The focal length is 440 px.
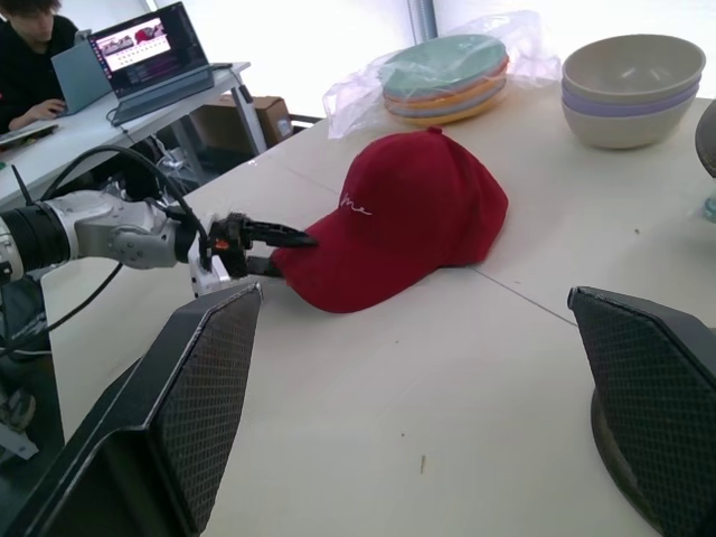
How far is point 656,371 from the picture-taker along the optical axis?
0.072 meters

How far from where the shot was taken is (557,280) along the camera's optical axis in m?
0.396

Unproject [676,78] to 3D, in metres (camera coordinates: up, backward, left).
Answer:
(0.213, -0.498, -0.367)

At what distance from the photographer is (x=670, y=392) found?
2.68 inches

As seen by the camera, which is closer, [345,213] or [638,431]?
[638,431]

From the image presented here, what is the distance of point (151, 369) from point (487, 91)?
0.703 meters

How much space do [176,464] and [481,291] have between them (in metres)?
0.379

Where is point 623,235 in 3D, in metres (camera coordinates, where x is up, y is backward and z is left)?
(0.029, -0.413, -0.254)

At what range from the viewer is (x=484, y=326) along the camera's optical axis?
1.246ft

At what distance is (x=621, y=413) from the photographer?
3.24 inches

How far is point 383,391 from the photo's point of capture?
0.355m

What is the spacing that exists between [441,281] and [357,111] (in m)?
0.382

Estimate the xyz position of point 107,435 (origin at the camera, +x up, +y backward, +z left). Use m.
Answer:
(-0.021, -0.055, 0.031)

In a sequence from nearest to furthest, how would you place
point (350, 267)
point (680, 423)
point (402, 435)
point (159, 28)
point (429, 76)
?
point (680, 423)
point (402, 435)
point (350, 267)
point (429, 76)
point (159, 28)

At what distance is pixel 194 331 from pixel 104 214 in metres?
0.389

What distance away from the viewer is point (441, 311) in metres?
0.406

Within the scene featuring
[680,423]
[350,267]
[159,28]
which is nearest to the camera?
[680,423]

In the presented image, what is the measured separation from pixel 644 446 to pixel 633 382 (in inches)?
0.43

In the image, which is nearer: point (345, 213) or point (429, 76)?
point (345, 213)

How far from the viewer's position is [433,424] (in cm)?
32.0

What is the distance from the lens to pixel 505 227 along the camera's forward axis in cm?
47.0

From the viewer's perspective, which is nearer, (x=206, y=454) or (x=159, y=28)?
(x=206, y=454)

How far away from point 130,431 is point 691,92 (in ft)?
1.956
